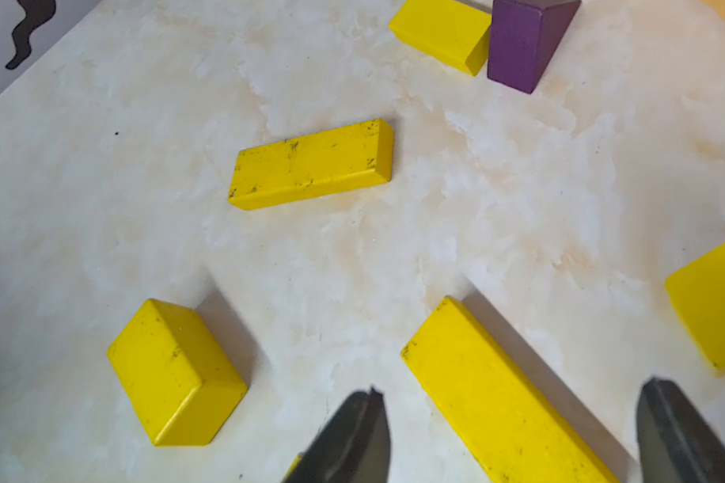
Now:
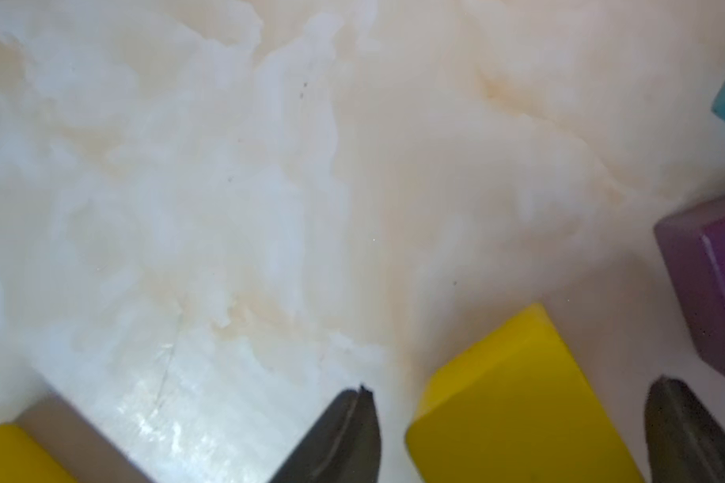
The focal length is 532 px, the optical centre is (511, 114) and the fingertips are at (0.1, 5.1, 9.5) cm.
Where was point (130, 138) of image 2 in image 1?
[514, 173]
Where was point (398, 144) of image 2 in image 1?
[648, 176]
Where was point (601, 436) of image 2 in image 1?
out of view
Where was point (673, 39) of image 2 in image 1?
out of view
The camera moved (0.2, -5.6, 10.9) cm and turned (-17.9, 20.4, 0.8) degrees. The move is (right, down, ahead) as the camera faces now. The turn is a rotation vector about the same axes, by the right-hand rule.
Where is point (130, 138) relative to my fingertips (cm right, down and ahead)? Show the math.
In image 1: (514, 173)
Lens distortion: small
With the camera's turn undone = (514, 173) rotated by (17.9, -20.4, -0.8) degrees = (313, 3)
Shift in x = 313 − 130 = 183 px
Pixels from centre = 313 − 511 = -198 px
Depth = (focal length × move right − pixels from centre × move ahead) ÷ shift = (532 × 0.2 − (-198) × 10.9) ÷ 183 = (106.4 − (-2158.2)) ÷ 183 = 2264.6 ÷ 183 = 12.4 cm
Right of the camera = (x − centre x) × depth ÷ focal length = (130 − 511) × 12.4 ÷ 532 = -8.9 cm
Down from the camera = (y − centre y) × depth ÷ focal length = (138 − 114) × 12.4 ÷ 532 = 0.6 cm
From the fingertips = (right, down, depth) − fingertips = (-8.9, 0.6, 12.4) − (0.1, 5.1, 9.5) = (-9.0, -4.5, 2.9) cm
Between the fingers? no
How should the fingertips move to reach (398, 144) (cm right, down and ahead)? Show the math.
In image 1: (648, 176)
Lens distortion: small
With the camera's turn undone = (648, 176) rotated by (17.9, -20.4, -0.8) degrees = (454, 6)
Shift in y = 6 − 144 = -138 px
Pixels from centre = 6 − 114 = -108 px
Depth = (focal length × move down − pixels from centre × move ahead) ÷ shift = (532 × (-5.6) − (-108) × 10.9) ÷ (-138) = (-2979.2 − (-1177.2)) ÷ (-138) = -1802 ÷ (-138) = 13.1 cm
Right of the camera = (x − centre x) × depth ÷ focal length = (398 − 511) × 13.1 ÷ 532 = -2.8 cm
Down from the camera = (y − centre y) × depth ÷ focal length = (144 − 114) × 13.1 ÷ 532 = 0.7 cm
From the fingertips = (right, down, depth) − fingertips = (-2.8, 0.7, 13.1) − (0.1, 5.1, 9.5) = (-2.9, -4.4, 3.6) cm
Between the fingers? no
